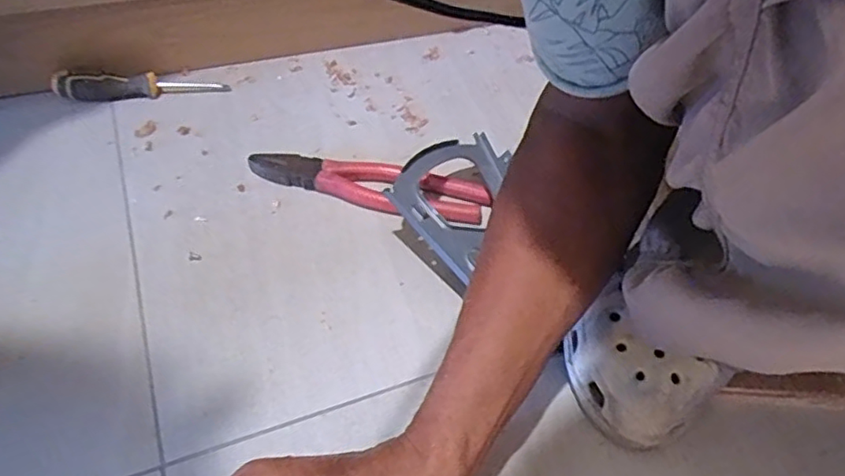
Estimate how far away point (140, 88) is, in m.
0.643
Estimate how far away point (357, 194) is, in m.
0.567
